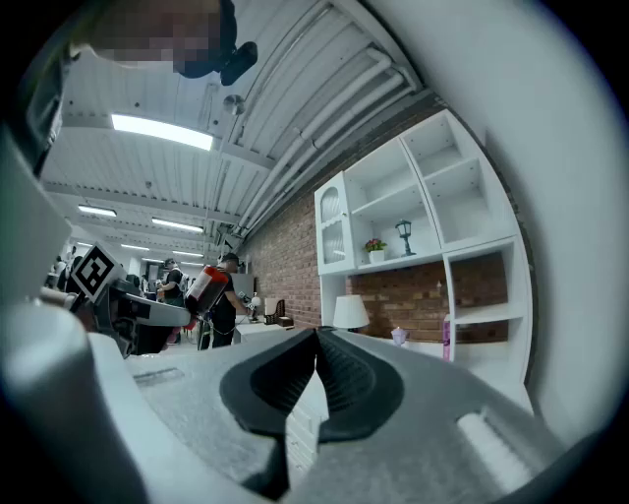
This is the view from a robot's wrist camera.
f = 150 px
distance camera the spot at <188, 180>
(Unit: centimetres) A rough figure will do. 196cm.
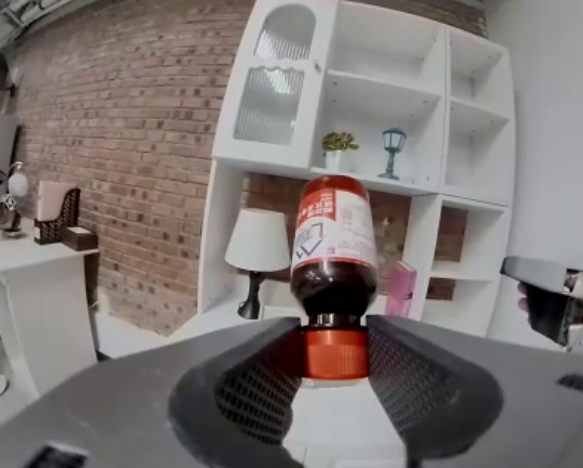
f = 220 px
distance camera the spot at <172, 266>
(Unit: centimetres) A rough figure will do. 109cm.
